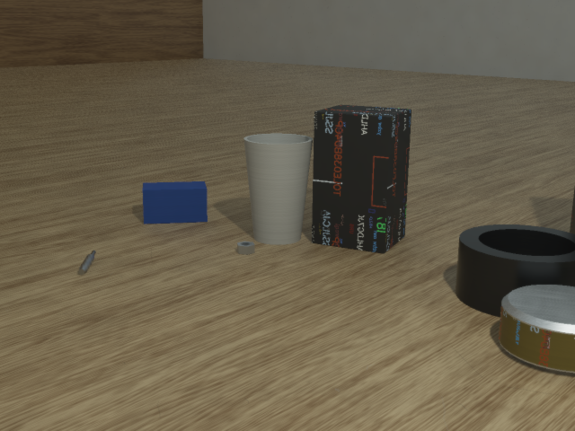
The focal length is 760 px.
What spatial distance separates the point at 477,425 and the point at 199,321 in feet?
0.748

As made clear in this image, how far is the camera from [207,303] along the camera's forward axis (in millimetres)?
609

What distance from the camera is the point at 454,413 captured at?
444 millimetres

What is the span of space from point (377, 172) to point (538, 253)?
0.164 meters

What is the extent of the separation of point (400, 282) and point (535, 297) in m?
0.150

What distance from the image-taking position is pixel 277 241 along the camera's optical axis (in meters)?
0.764

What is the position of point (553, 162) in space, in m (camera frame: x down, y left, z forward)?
(-0.084, -0.426, 1.217)

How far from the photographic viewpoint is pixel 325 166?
0.746m

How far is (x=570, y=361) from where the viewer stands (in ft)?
1.598

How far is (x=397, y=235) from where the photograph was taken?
2.537ft

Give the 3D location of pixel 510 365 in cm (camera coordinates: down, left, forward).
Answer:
(10.0, -14.8, 50.6)

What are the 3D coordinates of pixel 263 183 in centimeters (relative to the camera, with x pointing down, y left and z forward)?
(-3.1, 2.3, 74.6)

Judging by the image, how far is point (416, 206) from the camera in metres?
0.926

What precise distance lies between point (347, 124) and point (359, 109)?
4.1cm

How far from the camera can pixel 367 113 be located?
725mm

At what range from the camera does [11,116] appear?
1.701 metres

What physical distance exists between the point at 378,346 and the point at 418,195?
0.480 m

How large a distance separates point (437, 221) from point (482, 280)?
0.899 feet
